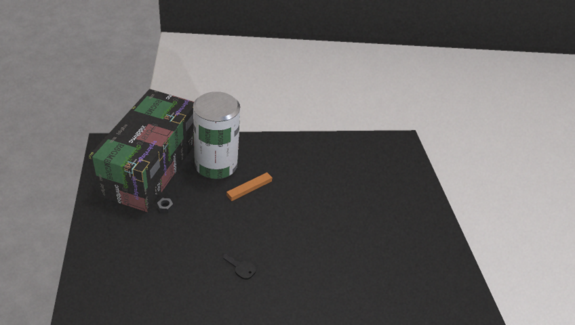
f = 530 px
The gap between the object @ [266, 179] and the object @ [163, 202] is 8.0 cm.
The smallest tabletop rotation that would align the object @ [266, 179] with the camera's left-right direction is 39 degrees.
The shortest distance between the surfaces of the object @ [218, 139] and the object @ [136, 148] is 1.7 cm.
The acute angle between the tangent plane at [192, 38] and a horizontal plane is 0 degrees.
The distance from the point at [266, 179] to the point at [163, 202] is 15.7 cm.
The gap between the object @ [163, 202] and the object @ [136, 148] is 0.8 cm.
